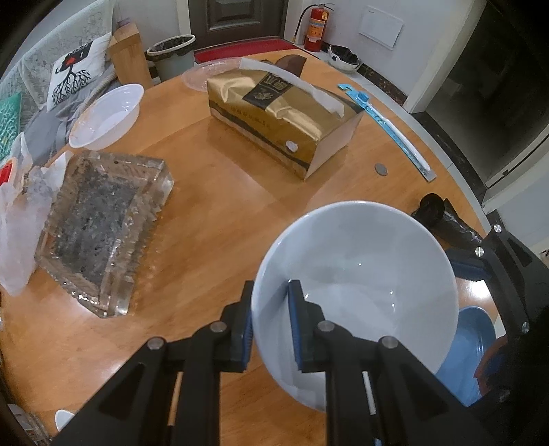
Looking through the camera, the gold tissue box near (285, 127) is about 17.1 centimeters away.
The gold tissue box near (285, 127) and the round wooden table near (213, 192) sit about 9.6 centimeters from each other.
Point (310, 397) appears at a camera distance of 8.4 centimeters.
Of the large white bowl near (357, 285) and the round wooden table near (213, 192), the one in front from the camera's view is the large white bowl.
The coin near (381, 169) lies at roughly 23.9 centimeters from the camera.
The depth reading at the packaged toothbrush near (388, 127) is 27.0 centimeters.
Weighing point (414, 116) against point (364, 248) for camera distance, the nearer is point (364, 248).
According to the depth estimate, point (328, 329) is 7.5 centimeters from the camera.
